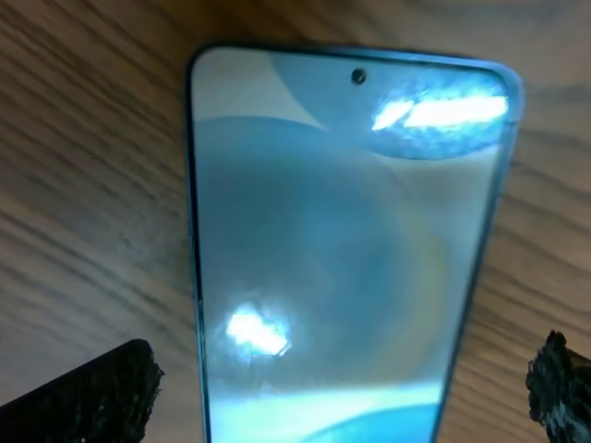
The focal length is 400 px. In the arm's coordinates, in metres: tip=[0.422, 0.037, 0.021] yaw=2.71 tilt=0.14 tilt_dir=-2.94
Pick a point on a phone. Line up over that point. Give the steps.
Phone: at (345, 234)
Going straight down, the gripper lands at: (339, 309)
Gap right in the image ~ 0.002 m
Gap up in the image ~ 0.023 m
Image right, in the arm's axes = (cos(yaw), sin(yaw)) = (cos(2.71), sin(2.71)) = (-0.908, 0.418)
Image up, in the arm's axes = (-sin(yaw), cos(yaw)) = (-0.418, -0.908)
Move = gap right * image right + gap up * image up = 0.002 * (-0.908, 0.418) + 0.023 * (-0.418, -0.908) = (-0.011, -0.020) m
Goal = tip + move = (0.422, 0.037) + (-0.011, -0.020) = (0.411, 0.017) m
Distance to move = sqrt((-0.011)**2 + (-0.020)**2) = 0.023 m
Lined up before the move (within 0.02 m)? 0.023 >= 0.02, so no
